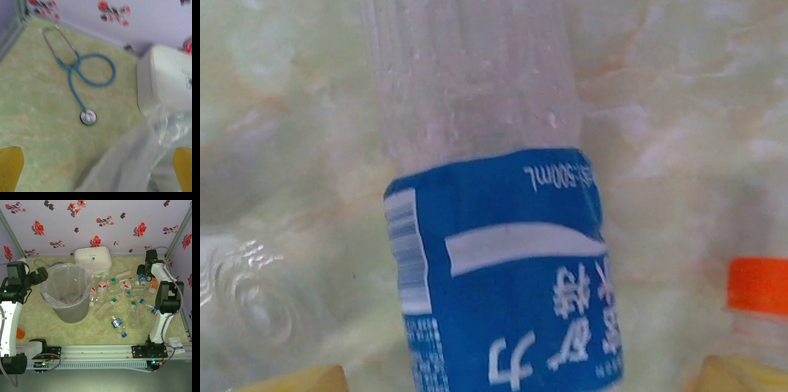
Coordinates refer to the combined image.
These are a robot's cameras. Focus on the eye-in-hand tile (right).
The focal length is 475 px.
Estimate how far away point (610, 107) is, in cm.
18.2
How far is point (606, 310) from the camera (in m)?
0.130
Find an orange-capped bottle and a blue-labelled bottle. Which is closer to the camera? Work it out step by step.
Orange-capped bottle: pixel (780, 294), depth ~ 14.4 cm
Blue-labelled bottle: pixel (506, 282), depth ~ 11.5 cm
Depths: 11.5 < 14.4
Closer: blue-labelled bottle
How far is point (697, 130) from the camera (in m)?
0.182
